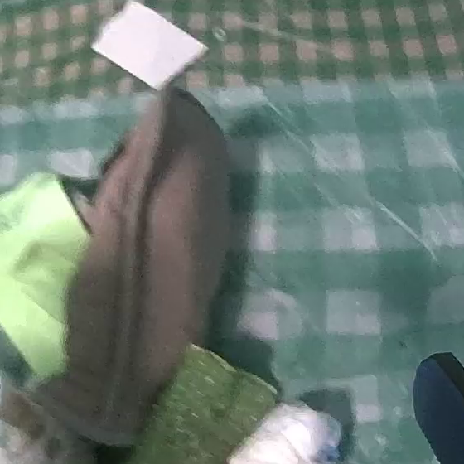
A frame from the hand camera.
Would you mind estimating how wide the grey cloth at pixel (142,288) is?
Looks like 8.1 centimetres.

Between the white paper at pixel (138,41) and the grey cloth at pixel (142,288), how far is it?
Best guess: 65.3 centimetres.

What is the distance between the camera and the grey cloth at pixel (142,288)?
About 27.6 centimetres from the camera.

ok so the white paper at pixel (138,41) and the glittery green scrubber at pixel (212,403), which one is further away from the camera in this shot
That would be the white paper.

